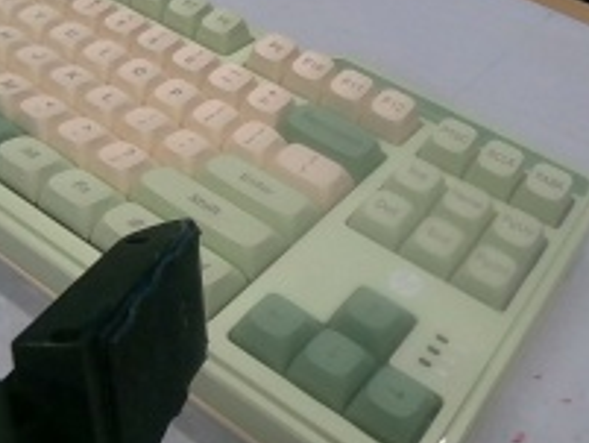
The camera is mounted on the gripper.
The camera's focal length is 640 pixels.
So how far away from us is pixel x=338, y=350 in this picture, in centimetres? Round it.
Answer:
Approximately 17 cm
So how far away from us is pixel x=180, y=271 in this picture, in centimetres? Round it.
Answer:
Approximately 9 cm
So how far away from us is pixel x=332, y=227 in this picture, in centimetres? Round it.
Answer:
Approximately 21 cm
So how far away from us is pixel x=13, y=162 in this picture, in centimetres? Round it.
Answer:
Approximately 21 cm
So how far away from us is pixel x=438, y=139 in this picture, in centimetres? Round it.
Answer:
Approximately 23 cm
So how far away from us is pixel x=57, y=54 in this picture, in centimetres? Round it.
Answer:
Approximately 26 cm
